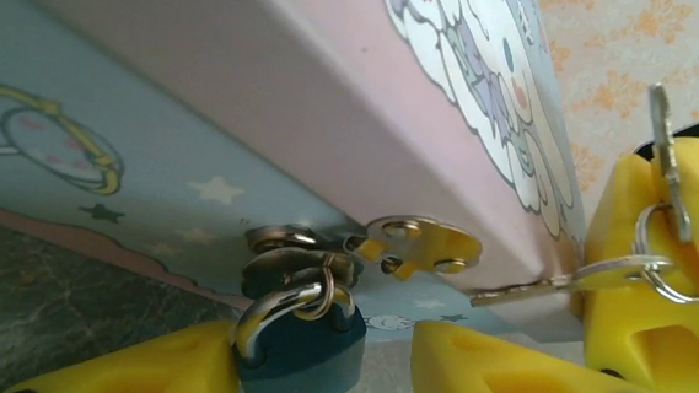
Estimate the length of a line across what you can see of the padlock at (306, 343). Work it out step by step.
Physical size ≈ 2.5 cm
Opposite edges: (240, 377), (362, 316)
Size in the image = √((362 − 240)² + (377 − 316)²) = 136 px
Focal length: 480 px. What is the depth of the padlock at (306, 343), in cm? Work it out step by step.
Distance from the camera = focal length × physical size / size in the image = 480 × 2.5 / 136 = 8.8 cm
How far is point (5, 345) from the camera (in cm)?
7.8
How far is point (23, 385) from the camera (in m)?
0.07
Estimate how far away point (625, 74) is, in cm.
55.4
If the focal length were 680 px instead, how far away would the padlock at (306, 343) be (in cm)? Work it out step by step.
Distance from the camera = focal length × physical size / size in the image = 680 × 2.5 / 136 = 12.5 cm
